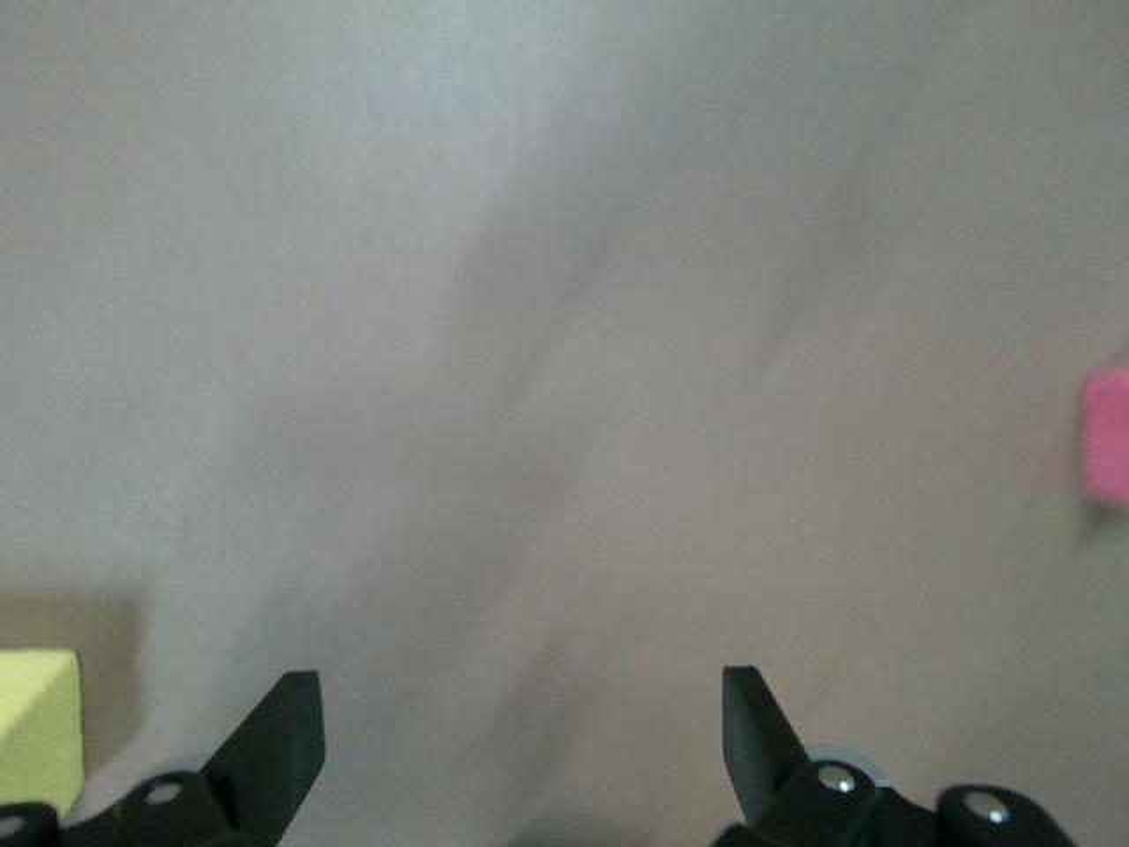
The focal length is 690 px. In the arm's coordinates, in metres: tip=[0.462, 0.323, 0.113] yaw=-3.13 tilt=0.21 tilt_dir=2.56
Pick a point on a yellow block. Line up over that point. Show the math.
Yellow block: pixel (41, 704)
Going straight down, the gripper lands at: (489, 510)
Offset right in the picture ≈ -0.157 m
Offset up in the picture ≈ -0.049 m
Picture right, in the arm's axes = (cos(yaw), sin(yaw)) = (cos(-3.13), sin(-3.13)) = (-1.000, -0.012)
Picture up, in the arm's axes = (-sin(yaw), cos(yaw)) = (0.012, -1.000)
Move = offset right · picture right + offset up · picture up = -0.157 · (-1.000, -0.012) + (-0.049) · (0.012, -1.000) = (0.156, 0.051) m
Target = tip + move = (0.462, 0.323) + (0.156, 0.051) = (0.618, 0.374) m
Distance to move = √(0.156² + 0.051²) = 0.164 m
Lined up to begin with (within 0.02 m)? 0.164 ≥ 0.02, so no
